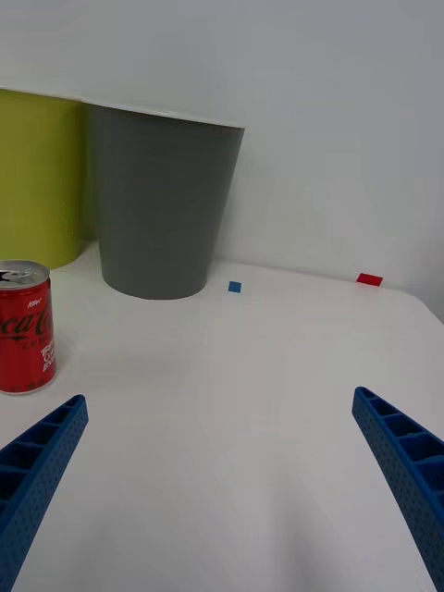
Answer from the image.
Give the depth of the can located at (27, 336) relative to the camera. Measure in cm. Approximately 28.1 cm
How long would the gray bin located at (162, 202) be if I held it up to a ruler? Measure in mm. Approximately 225 mm
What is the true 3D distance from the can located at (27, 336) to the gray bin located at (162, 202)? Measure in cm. Approximately 21.8 cm
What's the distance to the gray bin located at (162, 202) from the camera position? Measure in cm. Approximately 42.4 cm
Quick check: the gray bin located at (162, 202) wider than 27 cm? No
